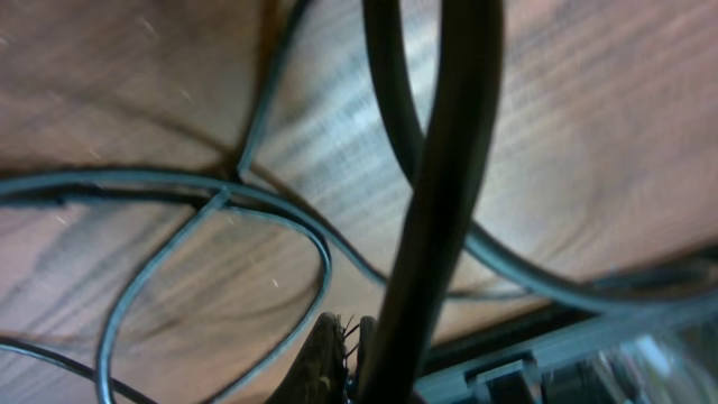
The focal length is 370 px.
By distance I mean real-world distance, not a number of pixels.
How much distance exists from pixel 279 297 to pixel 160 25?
131mm

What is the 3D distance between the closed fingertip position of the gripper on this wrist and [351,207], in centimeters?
6.1

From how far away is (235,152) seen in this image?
12.1 cm

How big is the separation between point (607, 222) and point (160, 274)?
0.21 metres

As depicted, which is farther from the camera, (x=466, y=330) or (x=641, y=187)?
(x=466, y=330)

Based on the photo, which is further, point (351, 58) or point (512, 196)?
point (512, 196)

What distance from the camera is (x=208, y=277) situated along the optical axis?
16.2 cm

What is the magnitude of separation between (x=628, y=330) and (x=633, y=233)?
0.08m

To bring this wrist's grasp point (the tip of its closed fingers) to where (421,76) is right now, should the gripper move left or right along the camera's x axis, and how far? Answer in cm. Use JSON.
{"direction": "right", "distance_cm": 2.0}

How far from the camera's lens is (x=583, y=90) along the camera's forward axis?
0.13m

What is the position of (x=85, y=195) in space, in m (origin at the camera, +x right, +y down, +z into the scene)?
(-0.091, -0.001, 0.122)

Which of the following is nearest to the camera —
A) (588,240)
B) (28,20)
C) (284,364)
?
(28,20)

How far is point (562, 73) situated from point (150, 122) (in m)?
0.13

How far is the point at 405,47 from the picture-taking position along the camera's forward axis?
4.16 inches

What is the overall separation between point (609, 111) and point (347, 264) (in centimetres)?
12.3

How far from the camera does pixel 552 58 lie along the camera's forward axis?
116mm

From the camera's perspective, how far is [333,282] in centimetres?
18.0

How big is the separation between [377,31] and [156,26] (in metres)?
0.06

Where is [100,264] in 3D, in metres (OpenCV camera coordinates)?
(-0.103, 0.026, 0.145)

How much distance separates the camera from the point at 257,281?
0.17 m

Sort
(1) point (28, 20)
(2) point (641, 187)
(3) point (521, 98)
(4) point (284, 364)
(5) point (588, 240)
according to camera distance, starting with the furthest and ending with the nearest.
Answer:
1. (4) point (284, 364)
2. (5) point (588, 240)
3. (2) point (641, 187)
4. (3) point (521, 98)
5. (1) point (28, 20)

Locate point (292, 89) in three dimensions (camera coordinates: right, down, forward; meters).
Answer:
(-0.019, -0.033, 0.109)

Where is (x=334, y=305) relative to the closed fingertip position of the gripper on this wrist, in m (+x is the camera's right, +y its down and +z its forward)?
(-0.011, 0.022, 0.100)

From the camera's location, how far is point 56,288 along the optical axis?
15.1 cm

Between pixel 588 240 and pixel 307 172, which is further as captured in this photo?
pixel 588 240

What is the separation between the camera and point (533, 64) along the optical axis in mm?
117

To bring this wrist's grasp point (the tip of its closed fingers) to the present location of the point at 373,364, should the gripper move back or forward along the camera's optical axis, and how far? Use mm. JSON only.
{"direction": "back", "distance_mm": 29}
